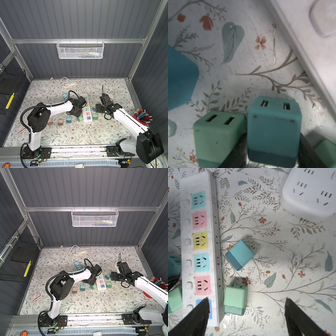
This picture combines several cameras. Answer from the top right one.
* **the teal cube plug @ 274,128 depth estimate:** 2.6 in.
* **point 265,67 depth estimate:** 3.3 in.
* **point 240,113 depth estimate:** 4.1 in.
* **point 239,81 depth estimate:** 3.7 in.
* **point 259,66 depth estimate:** 3.3 in.
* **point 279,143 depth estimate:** 2.6 in.
